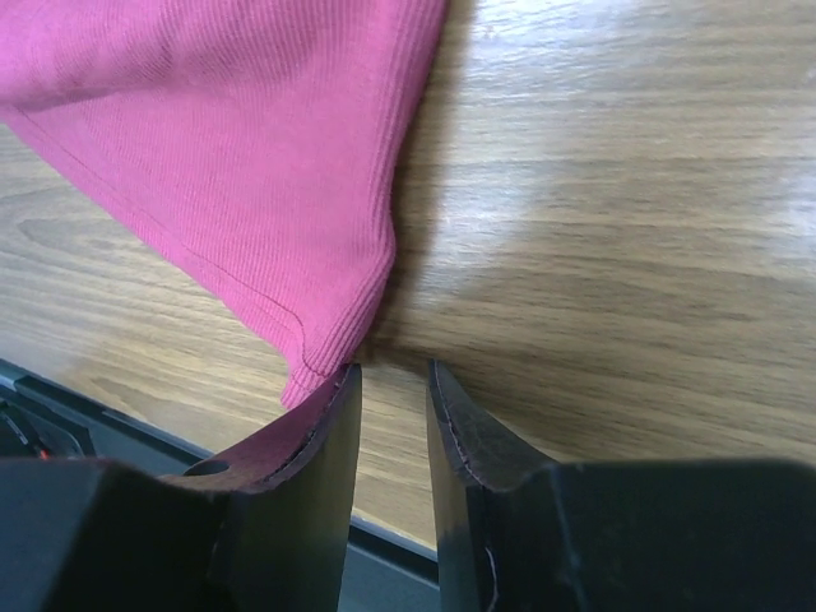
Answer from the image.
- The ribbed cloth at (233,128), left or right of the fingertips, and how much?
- left by 4.6 cm
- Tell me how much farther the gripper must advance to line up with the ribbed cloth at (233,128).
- about 5.5 cm
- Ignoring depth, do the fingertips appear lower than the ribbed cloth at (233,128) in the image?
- yes
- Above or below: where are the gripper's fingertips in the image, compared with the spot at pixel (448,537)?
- above
